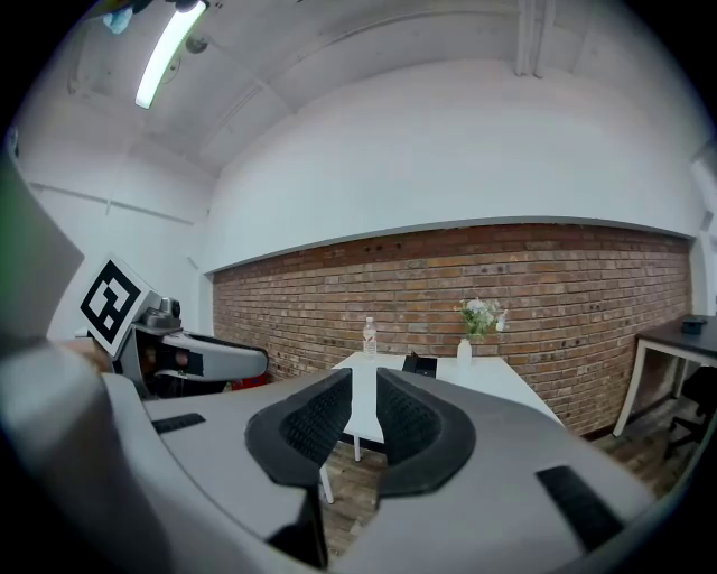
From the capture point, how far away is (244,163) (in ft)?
5.369

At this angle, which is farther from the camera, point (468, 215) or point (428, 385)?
point (468, 215)

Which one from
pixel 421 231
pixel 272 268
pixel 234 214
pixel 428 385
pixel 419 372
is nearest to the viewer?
pixel 428 385

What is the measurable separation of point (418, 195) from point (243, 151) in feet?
8.371

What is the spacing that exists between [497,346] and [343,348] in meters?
0.895

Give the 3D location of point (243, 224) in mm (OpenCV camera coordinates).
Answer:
(-1144, -601, 1432)

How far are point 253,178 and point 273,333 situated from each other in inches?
63.20

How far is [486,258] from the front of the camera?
2.489 ft

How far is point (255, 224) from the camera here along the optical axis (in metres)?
1.333

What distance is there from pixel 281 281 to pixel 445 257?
1.214 metres

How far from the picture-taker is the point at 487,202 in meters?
0.646

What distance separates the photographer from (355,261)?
1066mm

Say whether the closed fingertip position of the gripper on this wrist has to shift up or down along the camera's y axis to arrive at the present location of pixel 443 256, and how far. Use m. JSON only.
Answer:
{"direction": "up", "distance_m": 0.212}

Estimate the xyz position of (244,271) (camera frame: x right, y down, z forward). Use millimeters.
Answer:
(-1220, -147, 1600)

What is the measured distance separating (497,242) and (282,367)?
1743 millimetres

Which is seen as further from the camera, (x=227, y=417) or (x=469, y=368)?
(x=469, y=368)

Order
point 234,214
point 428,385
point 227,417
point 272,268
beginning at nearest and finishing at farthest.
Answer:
point 227,417 → point 428,385 → point 272,268 → point 234,214

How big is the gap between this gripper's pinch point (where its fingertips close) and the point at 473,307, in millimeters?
718

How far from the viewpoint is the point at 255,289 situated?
1.486 metres

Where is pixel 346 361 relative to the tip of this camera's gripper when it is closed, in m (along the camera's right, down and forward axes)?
(-0.061, 0.349, 0.746)

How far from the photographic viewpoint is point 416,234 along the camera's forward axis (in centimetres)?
92.0

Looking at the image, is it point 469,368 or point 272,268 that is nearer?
point 469,368

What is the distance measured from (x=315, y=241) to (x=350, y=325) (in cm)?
57.3

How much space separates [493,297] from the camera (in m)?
0.734

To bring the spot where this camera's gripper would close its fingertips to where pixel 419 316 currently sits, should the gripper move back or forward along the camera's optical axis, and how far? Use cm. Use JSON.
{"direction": "forward", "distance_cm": 77.7}

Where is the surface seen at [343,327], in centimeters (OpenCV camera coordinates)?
(-10.4, 27.2, 106.7)

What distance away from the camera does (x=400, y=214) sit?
0.819 metres
